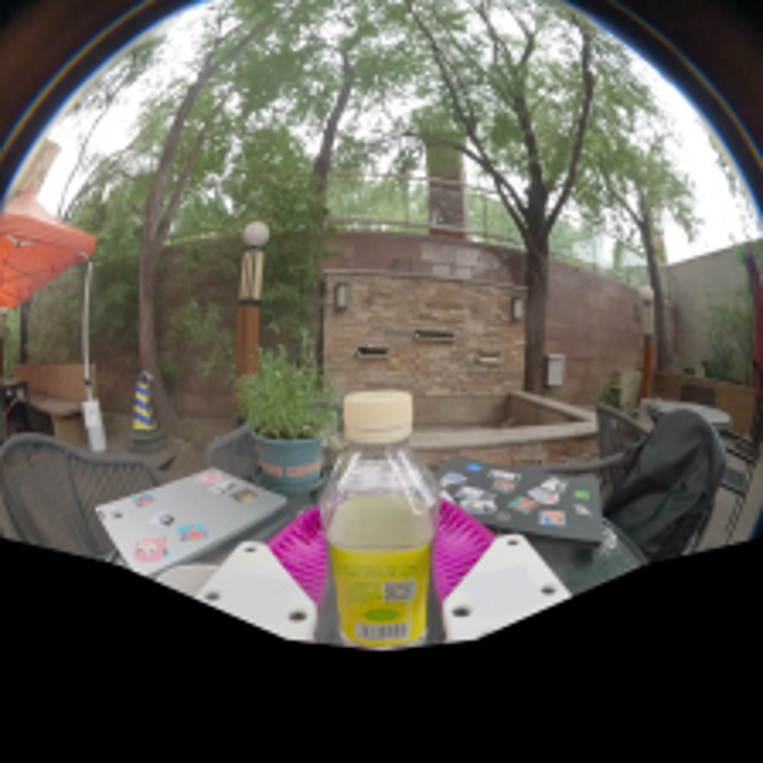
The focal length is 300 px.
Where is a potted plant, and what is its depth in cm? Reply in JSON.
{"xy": [291, 410], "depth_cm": 51.3}
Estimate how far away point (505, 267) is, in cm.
300.3
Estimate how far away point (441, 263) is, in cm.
288.7
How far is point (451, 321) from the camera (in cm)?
299.8
